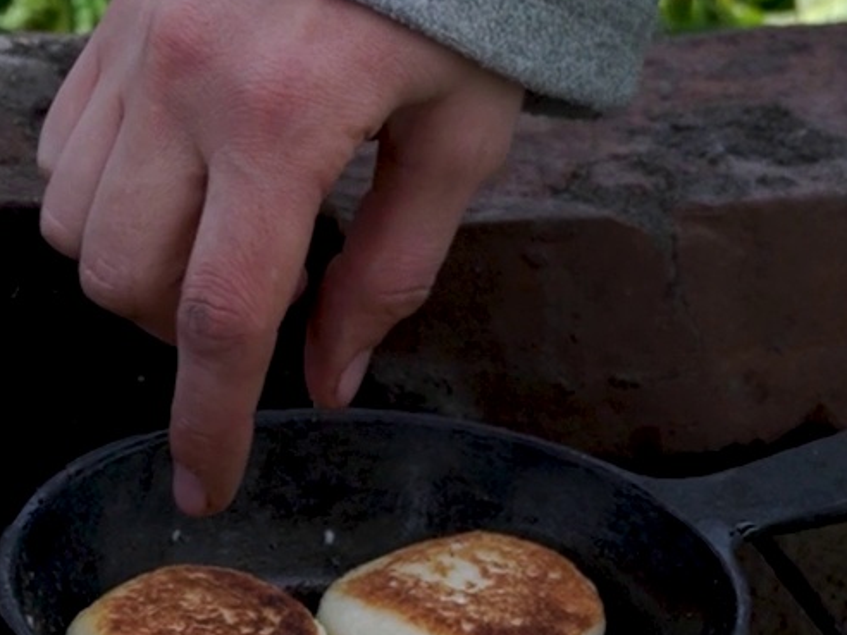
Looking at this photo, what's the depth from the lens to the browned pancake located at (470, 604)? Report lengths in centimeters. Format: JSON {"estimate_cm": 91.7}
